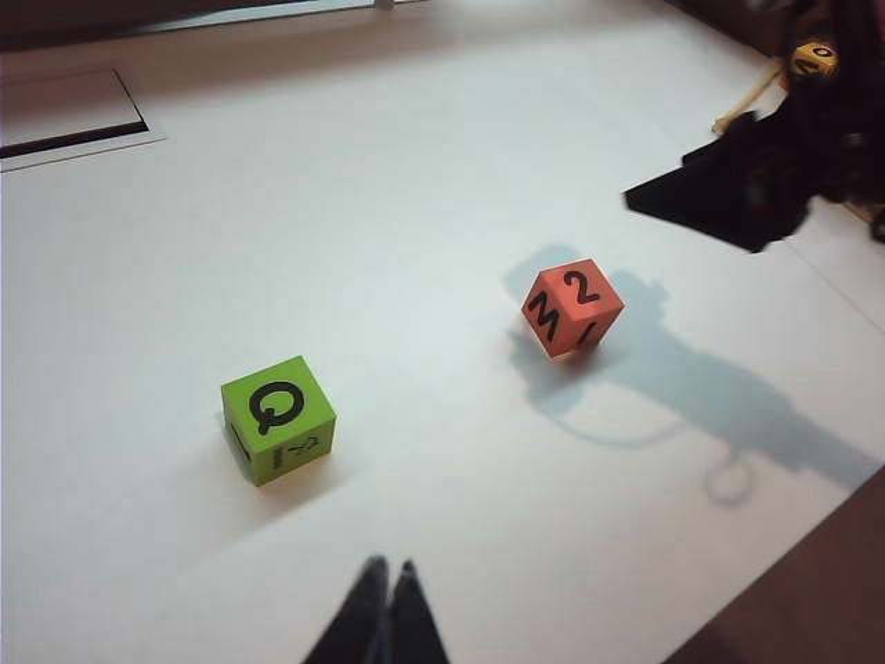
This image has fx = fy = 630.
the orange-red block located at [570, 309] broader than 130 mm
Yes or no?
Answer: No
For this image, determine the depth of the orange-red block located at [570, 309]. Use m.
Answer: 0.473 m.
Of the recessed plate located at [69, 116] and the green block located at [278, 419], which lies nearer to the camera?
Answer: The green block.
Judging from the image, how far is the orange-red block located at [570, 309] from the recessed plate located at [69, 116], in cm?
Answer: That's roughly 46.4 cm.
